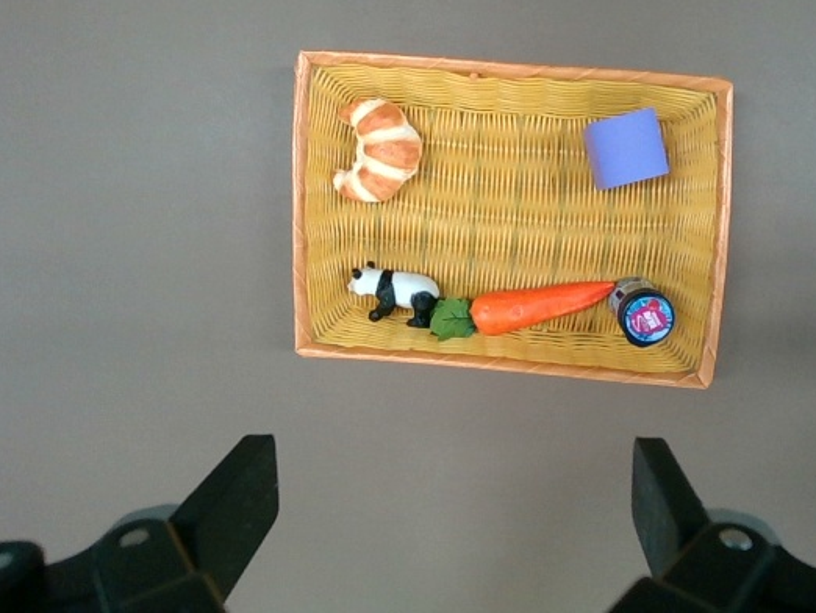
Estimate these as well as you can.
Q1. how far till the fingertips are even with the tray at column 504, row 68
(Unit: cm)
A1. 39.3

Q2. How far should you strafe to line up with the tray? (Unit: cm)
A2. 2.0 to the right

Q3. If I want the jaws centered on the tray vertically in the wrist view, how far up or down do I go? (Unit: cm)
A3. 18.6 up

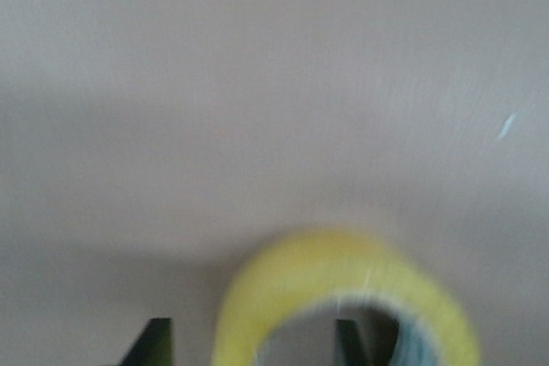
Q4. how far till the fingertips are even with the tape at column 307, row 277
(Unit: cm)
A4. 2.3

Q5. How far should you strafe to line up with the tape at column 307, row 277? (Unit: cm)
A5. 2.0 to the right

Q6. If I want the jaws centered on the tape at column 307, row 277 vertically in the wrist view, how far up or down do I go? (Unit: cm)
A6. 2.3 up

